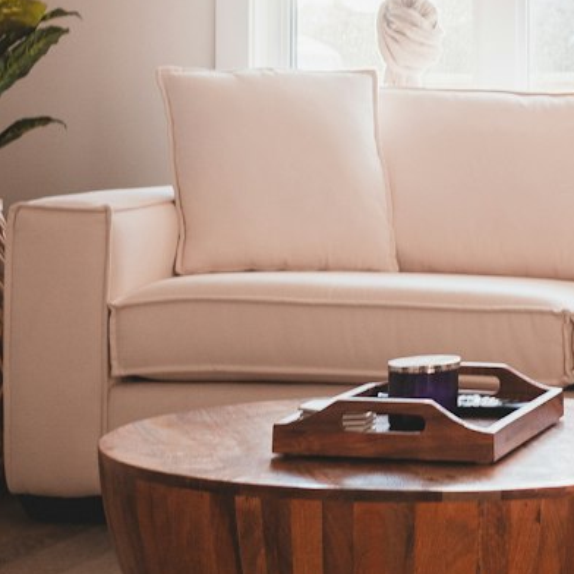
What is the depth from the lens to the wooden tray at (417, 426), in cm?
255.1
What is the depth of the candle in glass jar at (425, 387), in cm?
265.8
